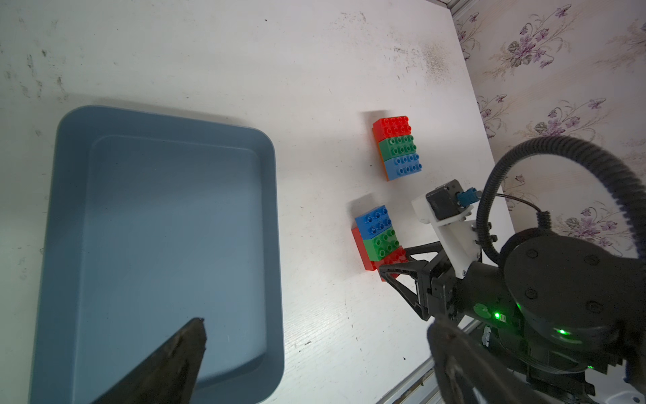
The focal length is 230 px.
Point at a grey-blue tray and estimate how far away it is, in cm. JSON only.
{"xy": [162, 237], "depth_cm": 24.0}
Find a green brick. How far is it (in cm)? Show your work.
Position in the image: (382, 244)
Opposite edges: (367, 252), (396, 238)
Size in pixels = sqrt((396 - 367)**2 + (252 - 238)**2) = 32 px
Actual size ~ 4.9 cm
Depth = focal length * actual size / size in pixels = 230 * 4.9 / 32 = 35.2 cm
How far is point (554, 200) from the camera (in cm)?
58.6
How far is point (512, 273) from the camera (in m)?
0.178
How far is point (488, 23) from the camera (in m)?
0.636
